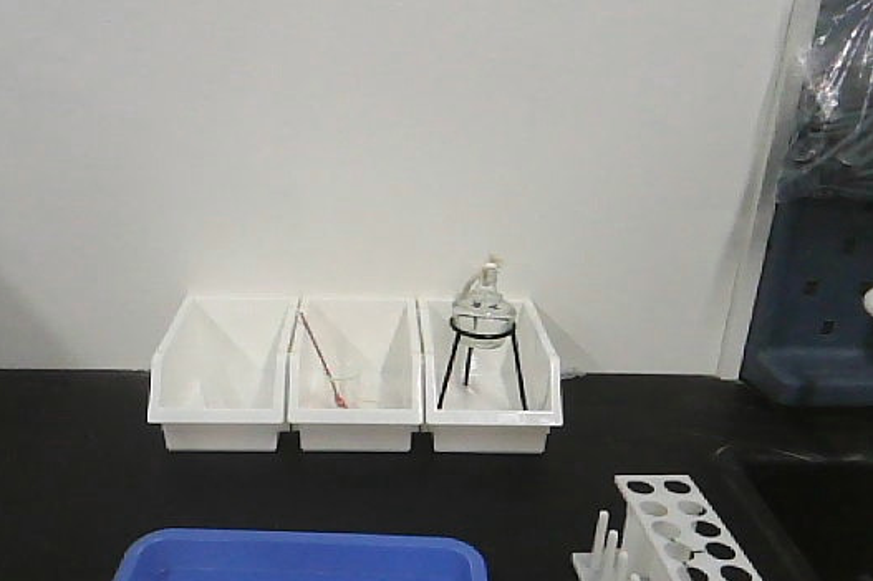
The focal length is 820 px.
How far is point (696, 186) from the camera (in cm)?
104.3
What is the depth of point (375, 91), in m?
0.99
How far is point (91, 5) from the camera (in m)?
0.97
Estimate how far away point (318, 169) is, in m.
1.04
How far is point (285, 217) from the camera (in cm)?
106.2
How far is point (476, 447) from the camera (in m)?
0.95
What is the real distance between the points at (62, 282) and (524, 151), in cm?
63.6
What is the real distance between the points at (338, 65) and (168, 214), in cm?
28.8
